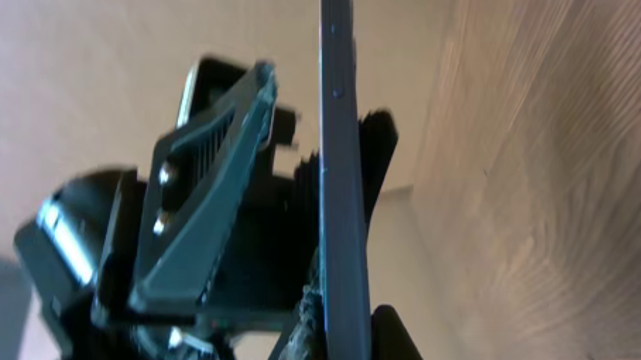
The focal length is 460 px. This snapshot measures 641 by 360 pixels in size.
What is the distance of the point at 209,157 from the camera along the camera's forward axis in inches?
6.10

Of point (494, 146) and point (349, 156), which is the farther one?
point (494, 146)

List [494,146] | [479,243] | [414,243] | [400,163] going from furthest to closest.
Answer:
[414,243] > [400,163] > [479,243] > [494,146]

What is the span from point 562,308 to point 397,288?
520mm

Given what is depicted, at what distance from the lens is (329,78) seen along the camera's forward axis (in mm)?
100

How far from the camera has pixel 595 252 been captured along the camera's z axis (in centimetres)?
33.3

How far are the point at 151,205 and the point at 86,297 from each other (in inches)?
2.75

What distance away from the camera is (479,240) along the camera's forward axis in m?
0.59

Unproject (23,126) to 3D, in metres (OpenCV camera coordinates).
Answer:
(-0.339, -0.063, 0.555)

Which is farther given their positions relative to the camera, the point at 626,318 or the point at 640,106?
the point at 626,318

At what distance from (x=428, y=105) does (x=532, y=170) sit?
10.37 inches

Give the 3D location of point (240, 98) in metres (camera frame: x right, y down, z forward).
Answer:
(-0.024, -0.026, 0.144)

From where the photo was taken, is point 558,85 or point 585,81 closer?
point 585,81

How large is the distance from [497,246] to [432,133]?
210mm

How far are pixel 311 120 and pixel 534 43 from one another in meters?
0.34

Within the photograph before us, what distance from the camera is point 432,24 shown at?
501 mm

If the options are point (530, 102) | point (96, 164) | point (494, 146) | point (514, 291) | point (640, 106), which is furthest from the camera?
point (96, 164)

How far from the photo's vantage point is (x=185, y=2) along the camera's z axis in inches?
16.91

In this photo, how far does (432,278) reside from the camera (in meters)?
0.90

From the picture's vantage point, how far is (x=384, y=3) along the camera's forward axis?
0.46 metres

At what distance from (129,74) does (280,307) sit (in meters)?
0.41

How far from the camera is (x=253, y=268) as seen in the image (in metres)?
0.19

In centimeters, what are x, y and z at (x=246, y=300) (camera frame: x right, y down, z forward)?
(-2.7, 4.5, 17.7)
